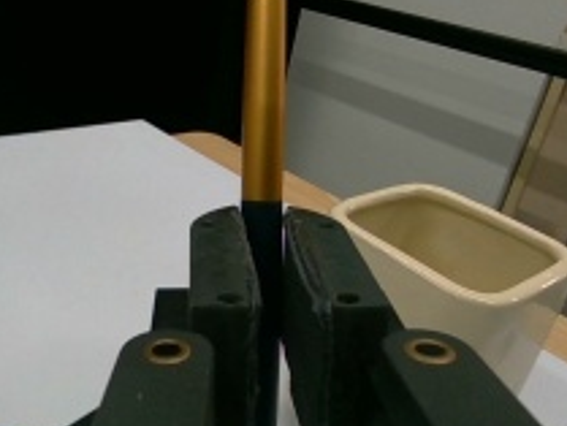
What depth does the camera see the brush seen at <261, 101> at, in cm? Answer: 10.3 centimetres
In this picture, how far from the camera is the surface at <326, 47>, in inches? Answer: 67.4 inches
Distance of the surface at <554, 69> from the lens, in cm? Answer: 102.0 centimetres
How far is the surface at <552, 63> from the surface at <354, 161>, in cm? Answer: 74.6 centimetres
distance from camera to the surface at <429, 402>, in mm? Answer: 63 millimetres
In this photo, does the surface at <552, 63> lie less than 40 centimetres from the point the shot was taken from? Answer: nope
